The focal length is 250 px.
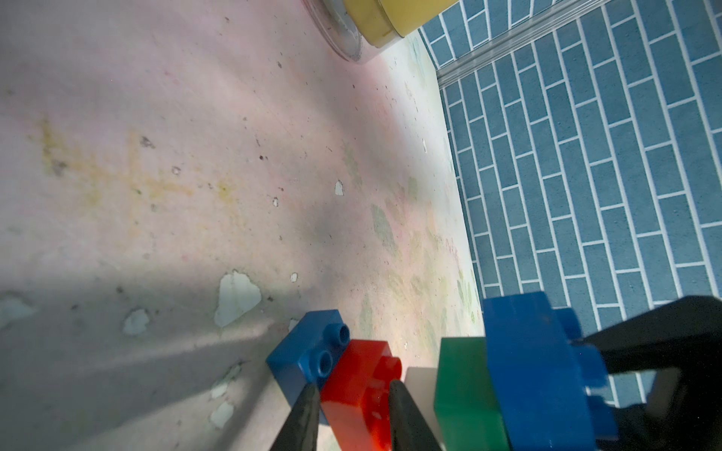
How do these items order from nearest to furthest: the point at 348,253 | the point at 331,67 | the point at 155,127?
1. the point at 155,127
2. the point at 348,253
3. the point at 331,67

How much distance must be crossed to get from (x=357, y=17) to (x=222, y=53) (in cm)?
11.6

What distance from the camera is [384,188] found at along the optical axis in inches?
9.26

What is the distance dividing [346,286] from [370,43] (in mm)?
177

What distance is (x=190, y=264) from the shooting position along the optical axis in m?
0.09

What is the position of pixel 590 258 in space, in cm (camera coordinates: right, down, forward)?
(51.3, 3.3, 54.7)

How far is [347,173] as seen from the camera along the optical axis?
0.18 metres

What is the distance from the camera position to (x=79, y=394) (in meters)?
0.06

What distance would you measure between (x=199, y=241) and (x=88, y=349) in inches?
1.50

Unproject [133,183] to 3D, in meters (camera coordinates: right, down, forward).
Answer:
(-0.066, -0.017, 0.076)

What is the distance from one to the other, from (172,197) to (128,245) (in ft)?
0.06

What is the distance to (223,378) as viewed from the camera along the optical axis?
0.289ft

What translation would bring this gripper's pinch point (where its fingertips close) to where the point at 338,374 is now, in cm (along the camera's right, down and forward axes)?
(-0.6, -0.2, 0.4)

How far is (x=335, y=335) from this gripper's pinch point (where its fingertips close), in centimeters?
1.9

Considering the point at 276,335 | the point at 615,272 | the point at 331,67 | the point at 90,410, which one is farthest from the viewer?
the point at 615,272

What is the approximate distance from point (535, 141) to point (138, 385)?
76.0 cm

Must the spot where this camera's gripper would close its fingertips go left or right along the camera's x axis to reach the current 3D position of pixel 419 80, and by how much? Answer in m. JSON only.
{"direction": "right", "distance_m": 0.116}

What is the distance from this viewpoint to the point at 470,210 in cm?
66.8

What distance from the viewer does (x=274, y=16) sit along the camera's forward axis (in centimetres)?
14.4

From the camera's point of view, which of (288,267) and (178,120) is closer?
(178,120)

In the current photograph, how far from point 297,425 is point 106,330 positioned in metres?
0.06

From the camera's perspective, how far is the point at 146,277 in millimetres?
75

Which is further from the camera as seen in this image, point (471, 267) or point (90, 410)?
point (471, 267)

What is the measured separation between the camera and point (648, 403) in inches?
3.42

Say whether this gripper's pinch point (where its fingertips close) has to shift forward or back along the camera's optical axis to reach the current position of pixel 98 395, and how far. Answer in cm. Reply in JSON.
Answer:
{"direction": "back", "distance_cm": 3.2}

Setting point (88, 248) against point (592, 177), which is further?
point (592, 177)

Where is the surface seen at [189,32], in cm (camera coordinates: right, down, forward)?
(-6.4, -7.7, 9.9)
